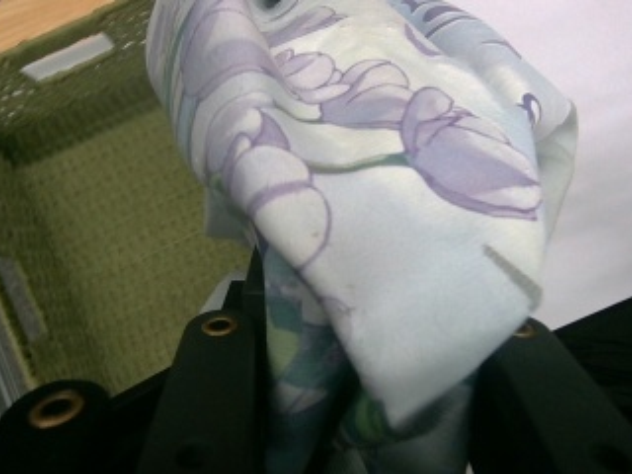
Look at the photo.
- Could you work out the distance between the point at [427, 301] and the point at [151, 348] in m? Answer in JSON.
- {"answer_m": 0.442}
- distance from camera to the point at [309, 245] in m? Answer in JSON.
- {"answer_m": 0.064}
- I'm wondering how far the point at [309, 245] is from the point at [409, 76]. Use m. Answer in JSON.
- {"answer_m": 0.039}
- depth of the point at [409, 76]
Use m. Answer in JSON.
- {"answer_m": 0.079}
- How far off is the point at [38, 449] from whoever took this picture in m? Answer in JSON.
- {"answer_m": 0.051}
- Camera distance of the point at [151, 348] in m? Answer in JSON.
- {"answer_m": 0.448}
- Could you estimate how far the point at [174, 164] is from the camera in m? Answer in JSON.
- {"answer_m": 0.458}
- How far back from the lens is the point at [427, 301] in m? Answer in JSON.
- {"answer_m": 0.065}
